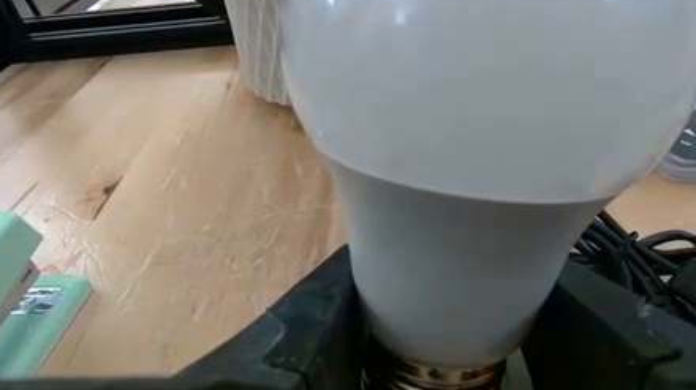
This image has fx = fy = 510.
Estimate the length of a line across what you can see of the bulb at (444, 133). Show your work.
Real span ~ 4.5 cm
Opposite edges: (307, 133), (677, 133)
Span in the image = 677 - 307 = 370 px
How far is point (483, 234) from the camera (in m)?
0.062
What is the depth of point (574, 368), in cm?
7.6
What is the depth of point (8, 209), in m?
0.275
